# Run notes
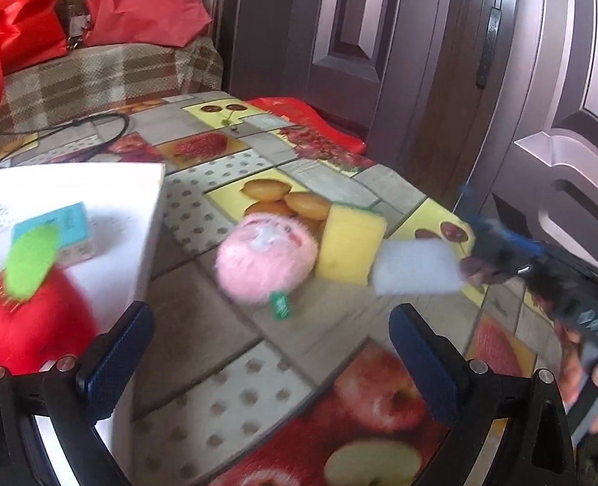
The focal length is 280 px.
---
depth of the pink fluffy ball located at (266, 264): 6.6 inches.
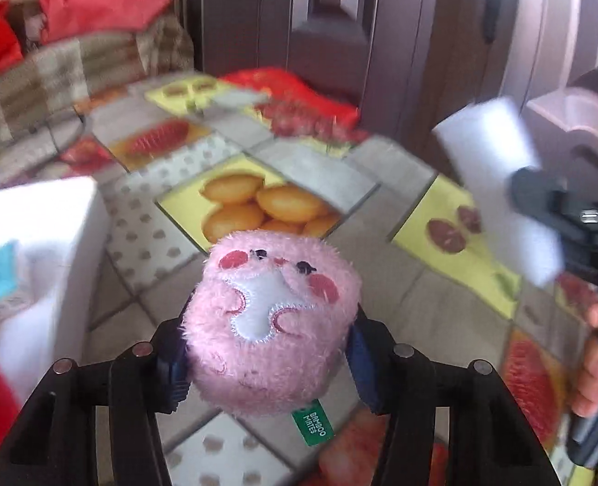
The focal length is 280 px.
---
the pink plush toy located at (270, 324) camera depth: 3.2 inches.
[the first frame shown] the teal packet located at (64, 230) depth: 5.9 inches.
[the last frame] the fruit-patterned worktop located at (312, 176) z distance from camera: 9.3 inches.
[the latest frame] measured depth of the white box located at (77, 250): 4.7 inches.
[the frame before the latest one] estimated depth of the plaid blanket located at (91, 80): 15.4 inches.
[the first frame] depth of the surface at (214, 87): 23.9 inches.
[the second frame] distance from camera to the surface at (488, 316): 6.2 inches.
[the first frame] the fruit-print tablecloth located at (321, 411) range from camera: 5.5 inches.
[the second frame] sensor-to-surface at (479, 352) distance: 5.5 inches.
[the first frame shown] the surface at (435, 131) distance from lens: 15.8 inches.
